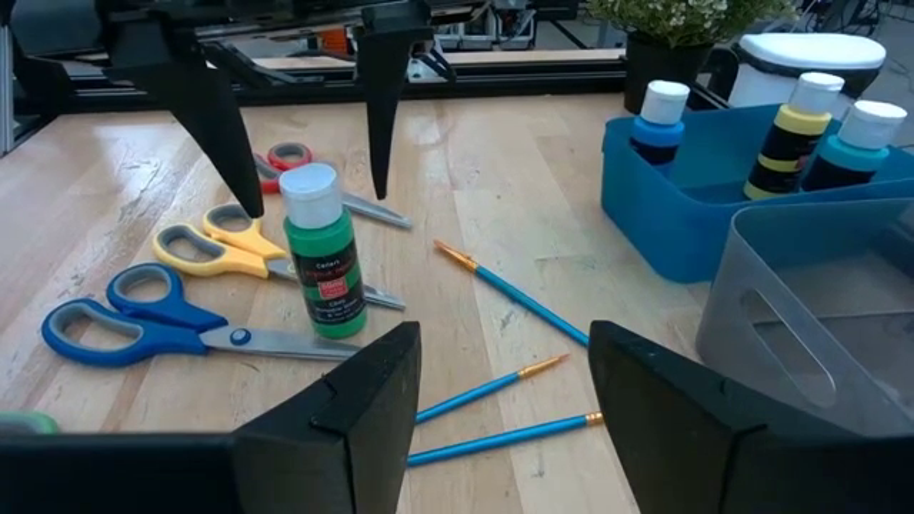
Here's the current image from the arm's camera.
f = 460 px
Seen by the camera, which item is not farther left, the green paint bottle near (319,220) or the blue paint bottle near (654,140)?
the blue paint bottle
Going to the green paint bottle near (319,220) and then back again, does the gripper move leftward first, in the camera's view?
yes
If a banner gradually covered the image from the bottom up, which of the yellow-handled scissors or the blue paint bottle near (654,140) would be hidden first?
the yellow-handled scissors
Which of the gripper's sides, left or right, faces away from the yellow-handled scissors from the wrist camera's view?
right
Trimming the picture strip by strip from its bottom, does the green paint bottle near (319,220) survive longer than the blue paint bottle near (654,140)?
no
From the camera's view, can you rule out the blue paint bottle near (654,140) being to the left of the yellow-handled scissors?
yes
